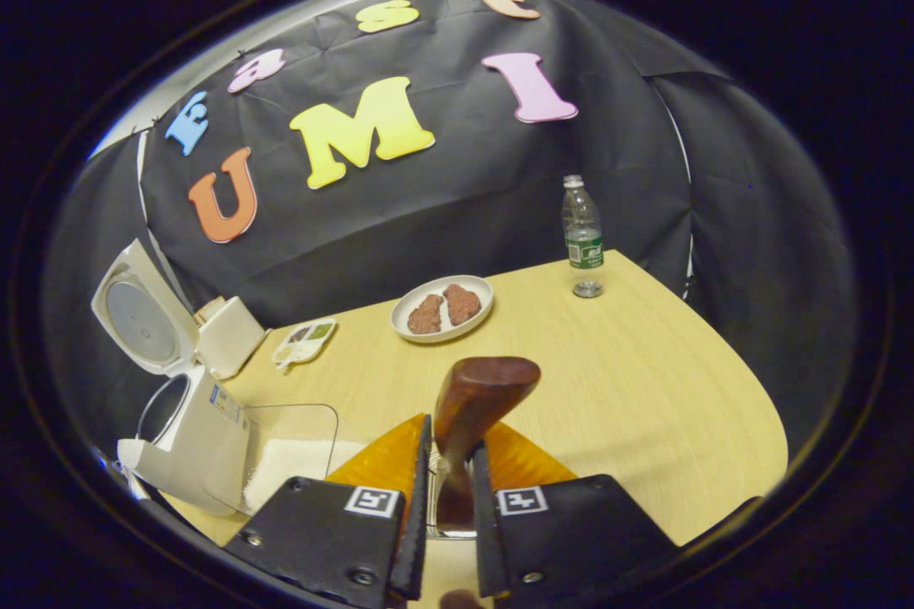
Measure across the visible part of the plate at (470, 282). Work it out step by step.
True size ≈ 20.6 cm
Edge pixels: (394, 327), (492, 291)
Size in the image = √((492 − 394)² + (327 − 291)²) = 104 px
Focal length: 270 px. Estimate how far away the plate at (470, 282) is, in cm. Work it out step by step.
Distance = focal length × true size / size in the image = 270 × 20.6 / 104 = 53.5 cm
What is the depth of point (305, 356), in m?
0.52
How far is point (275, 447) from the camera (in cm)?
28.0
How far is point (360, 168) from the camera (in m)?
0.58
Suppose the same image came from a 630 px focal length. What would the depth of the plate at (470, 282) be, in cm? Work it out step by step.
Distance = focal length × true size / size in the image = 630 × 20.6 / 104 = 124.8 cm
